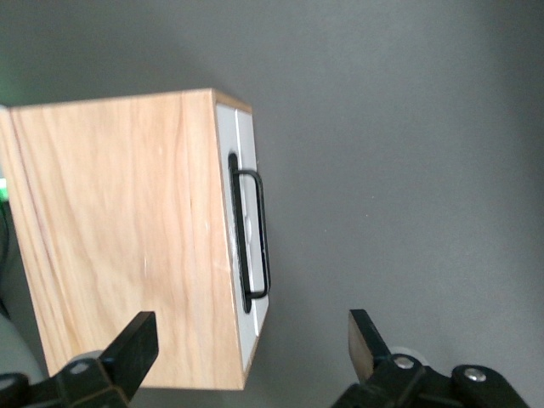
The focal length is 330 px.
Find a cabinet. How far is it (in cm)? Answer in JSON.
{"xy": [119, 247], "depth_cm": 37.3}
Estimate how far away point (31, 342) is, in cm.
65.0
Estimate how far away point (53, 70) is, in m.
0.562
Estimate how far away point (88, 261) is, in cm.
38.1
